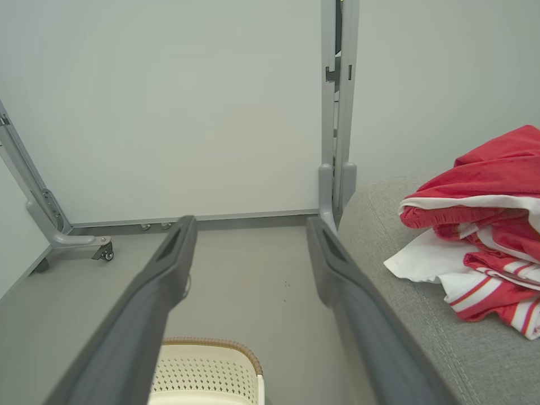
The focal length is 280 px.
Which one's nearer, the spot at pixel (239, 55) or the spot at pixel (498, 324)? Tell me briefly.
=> the spot at pixel (498, 324)
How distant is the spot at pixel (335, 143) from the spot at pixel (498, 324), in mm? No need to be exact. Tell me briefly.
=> I get 618 mm.
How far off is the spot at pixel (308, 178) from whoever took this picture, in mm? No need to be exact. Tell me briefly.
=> I'd estimate 867 mm.
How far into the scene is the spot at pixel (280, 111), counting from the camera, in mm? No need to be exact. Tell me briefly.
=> The depth is 762 mm.
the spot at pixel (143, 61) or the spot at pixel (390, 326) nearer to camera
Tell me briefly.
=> Looks like the spot at pixel (390, 326).
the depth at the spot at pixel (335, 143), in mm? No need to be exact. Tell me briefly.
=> About 813 mm.
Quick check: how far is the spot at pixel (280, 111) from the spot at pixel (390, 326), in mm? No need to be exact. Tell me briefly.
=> Roughly 750 mm in a straight line.
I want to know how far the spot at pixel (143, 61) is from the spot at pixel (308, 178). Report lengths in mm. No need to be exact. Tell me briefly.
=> Roughly 569 mm.
